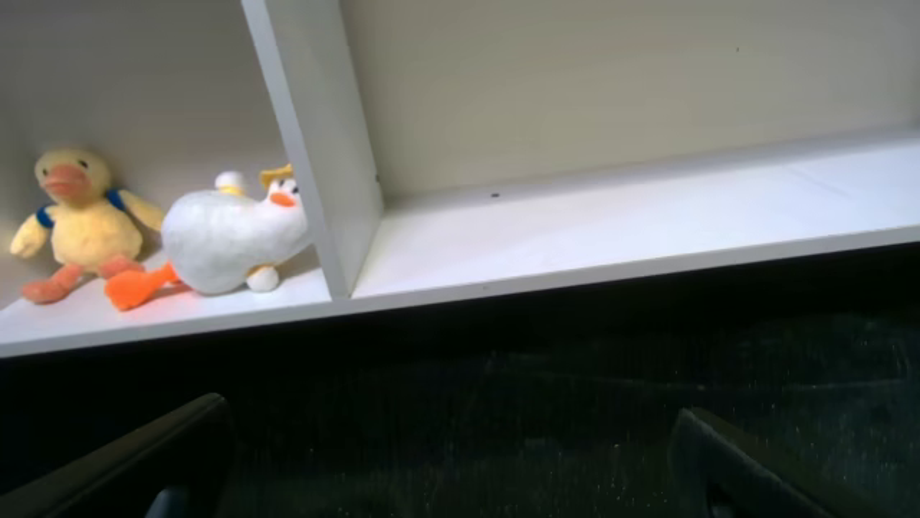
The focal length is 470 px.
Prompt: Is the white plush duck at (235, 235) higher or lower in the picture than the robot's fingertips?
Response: higher

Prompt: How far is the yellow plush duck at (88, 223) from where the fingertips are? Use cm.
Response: 44.0

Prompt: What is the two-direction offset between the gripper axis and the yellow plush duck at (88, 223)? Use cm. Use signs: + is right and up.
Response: (-32.1, -8.5)

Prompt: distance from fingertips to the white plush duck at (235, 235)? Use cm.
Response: 28.1

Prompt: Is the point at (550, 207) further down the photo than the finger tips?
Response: no

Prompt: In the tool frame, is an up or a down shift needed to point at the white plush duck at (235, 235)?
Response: down

